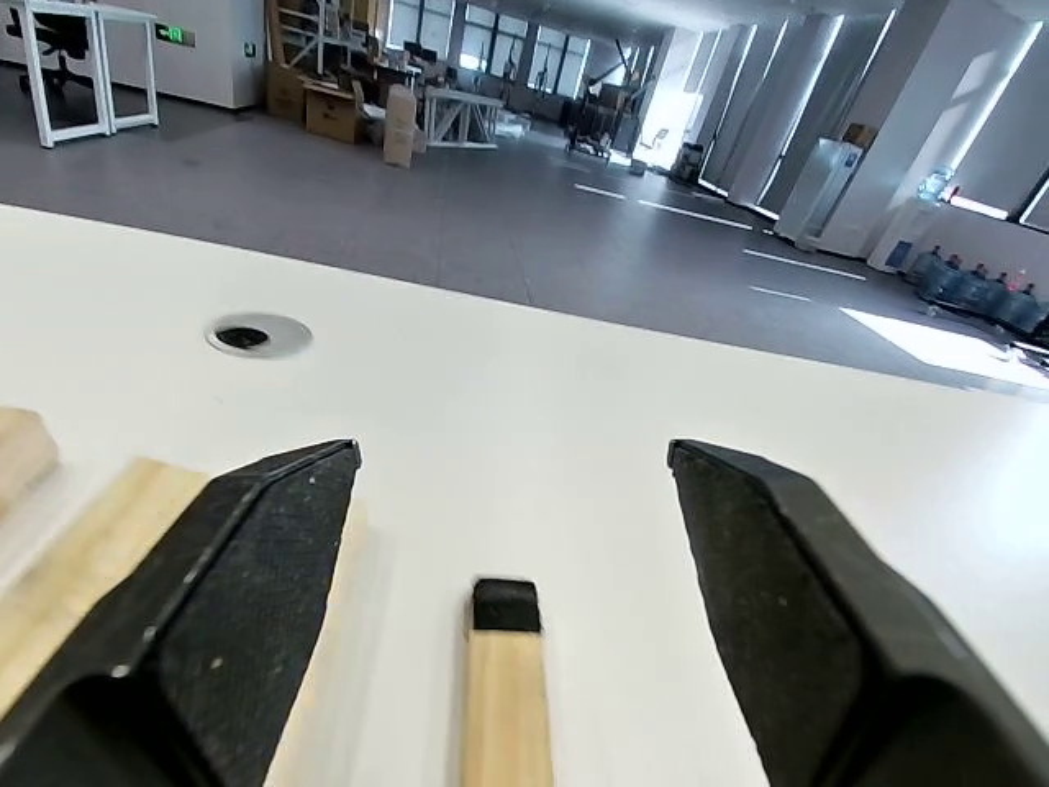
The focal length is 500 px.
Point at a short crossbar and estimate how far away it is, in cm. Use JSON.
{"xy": [505, 707], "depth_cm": 15.6}
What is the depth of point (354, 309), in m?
0.363
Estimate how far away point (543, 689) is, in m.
0.165
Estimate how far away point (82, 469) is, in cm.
19.9
